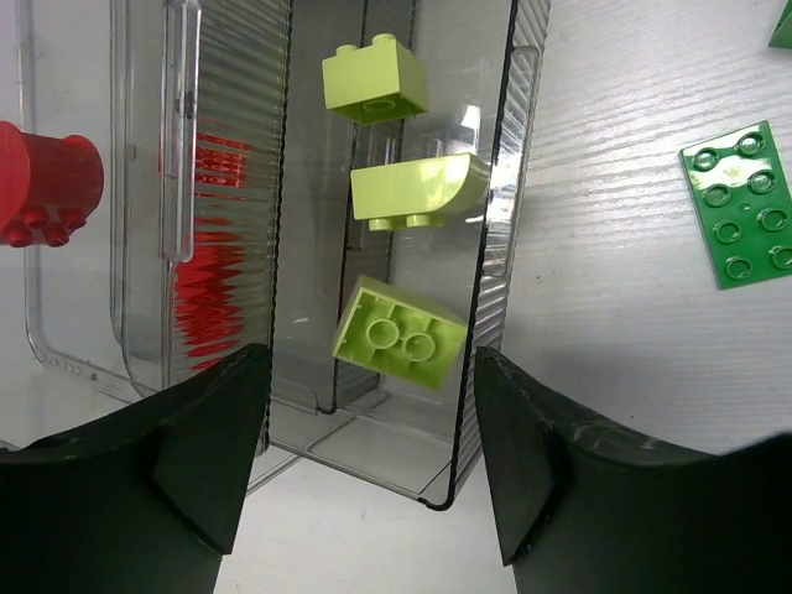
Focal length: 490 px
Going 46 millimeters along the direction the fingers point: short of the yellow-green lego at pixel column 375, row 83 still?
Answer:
yes
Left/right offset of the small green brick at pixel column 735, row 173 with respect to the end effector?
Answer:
Roughly 151 millimeters right for the small green brick at pixel column 735, row 173.
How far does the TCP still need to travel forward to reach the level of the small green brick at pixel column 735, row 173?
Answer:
89 millimeters or so.
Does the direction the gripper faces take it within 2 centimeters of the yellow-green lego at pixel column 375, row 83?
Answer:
no
